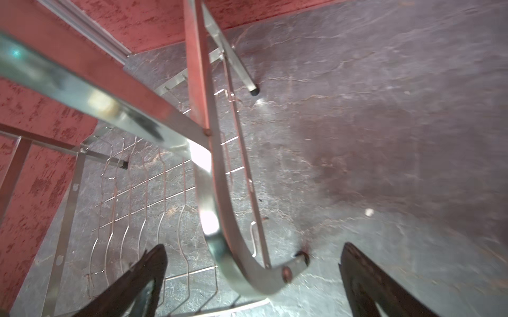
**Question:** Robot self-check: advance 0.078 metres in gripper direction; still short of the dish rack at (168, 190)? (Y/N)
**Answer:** Y.

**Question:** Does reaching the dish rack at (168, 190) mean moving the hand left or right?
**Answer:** left

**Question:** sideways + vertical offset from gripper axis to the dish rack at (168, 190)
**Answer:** Left by 0.138 metres, down by 0.103 metres.

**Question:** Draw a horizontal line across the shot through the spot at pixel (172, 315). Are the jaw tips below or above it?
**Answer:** Above.

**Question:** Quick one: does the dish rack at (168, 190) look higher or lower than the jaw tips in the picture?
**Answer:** Higher.

